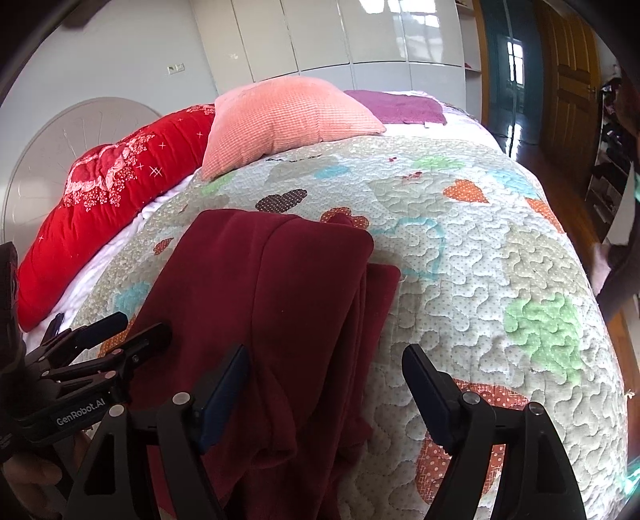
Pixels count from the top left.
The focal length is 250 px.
[request] Estimate the camera's range to pixel (369, 324).
(A) 25.9 centimetres
(B) 16.5 centimetres
[reply] B
[request] How much distance separates the camera from pixel (152, 127)?
(A) 50.0 centimetres
(B) 102.6 centimetres
[reply] A
[request] For this image, determine the depth of pixel (330, 396).
(A) 22.8 centimetres
(B) 11.2 centimetres
(C) 5.5 centimetres
[reply] B
[request] Say whether pixel (445, 101) sits closer to the lens than pixel (378, 351) does.
(A) Yes
(B) No
[reply] B
[request] Less than 230 centimetres between the lens and pixel (449, 100)?
(A) No
(B) Yes
[reply] B
[request] distance from pixel (449, 100) to pixel (330, 396)?
(A) 212.2 centimetres
(B) 600.9 centimetres
(C) 126.1 centimetres
(D) 357.1 centimetres
[reply] A
[request] how far is pixel (369, 324) from pixel (152, 127) in real life
(A) 129.2 centimetres
(B) 81.1 centimetres
[reply] B
[request] Is pixel (315, 190) nearer than 68 centimetres to the camera or not?
(A) Yes
(B) No
[reply] A
